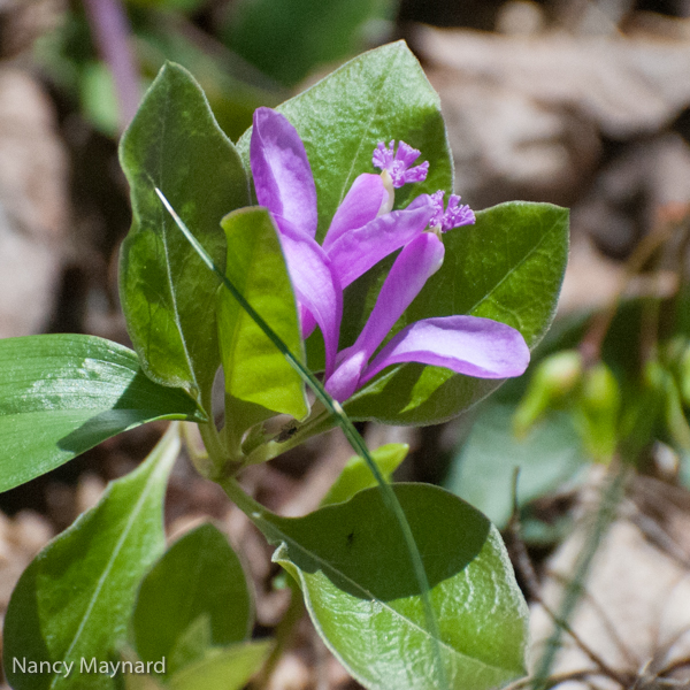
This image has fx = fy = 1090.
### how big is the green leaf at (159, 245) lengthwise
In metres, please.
0.024 meters.

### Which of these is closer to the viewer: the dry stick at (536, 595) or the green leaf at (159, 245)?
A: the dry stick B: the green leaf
B

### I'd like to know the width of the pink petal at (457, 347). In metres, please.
0.004 meters.

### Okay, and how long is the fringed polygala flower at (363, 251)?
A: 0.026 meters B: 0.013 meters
A

